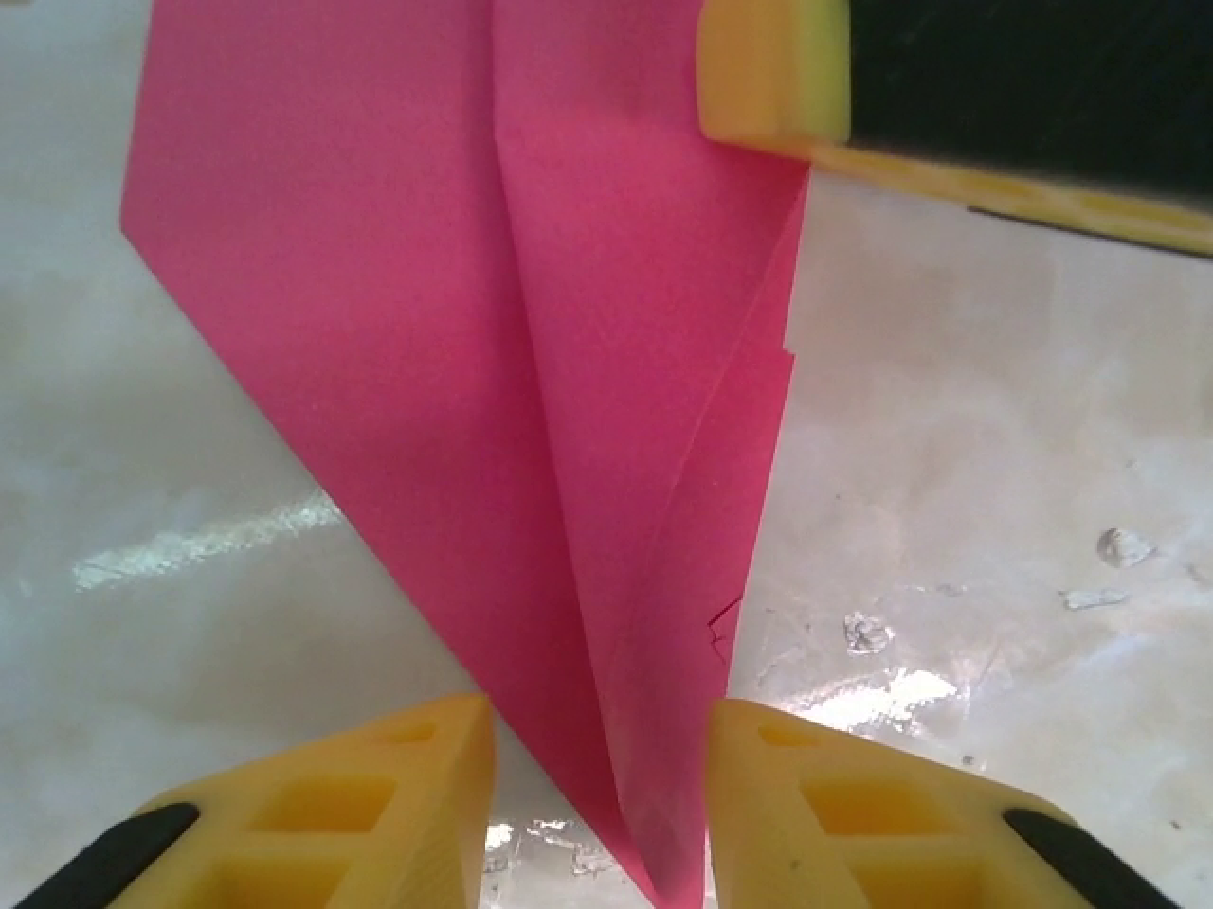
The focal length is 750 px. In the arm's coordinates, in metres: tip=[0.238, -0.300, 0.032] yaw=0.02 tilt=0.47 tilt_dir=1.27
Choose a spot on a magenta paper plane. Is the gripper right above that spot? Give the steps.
Magenta paper plane: pixel (571, 379)
Where the gripper would land: (580, 687)
Gap right in the picture ≈ -0.002 m
Gap up in the picture ≈ 0.045 m
Picture right, in the arm's axes = (cos(yaw), sin(yaw)) = (cos(0.02), sin(0.02)) = (1.000, 0.020)
Picture up, in the arm's axes = (-sin(yaw), cos(yaw)) = (-0.020, 1.000)
Move = gap right × picture right + gap up × picture up = -0.002 × (1.000, 0.020) + 0.045 × (-0.020, 1.000) = (-0.003, 0.045) m
New position = tip + move = (0.238, -0.300) + (-0.003, 0.045) = (0.235, -0.255) m
Length of the move = √((-0.003)² + 0.045²) = 0.045 m
Lined up (within 0.02 m)? 0.045 ≥ 0.02, so no
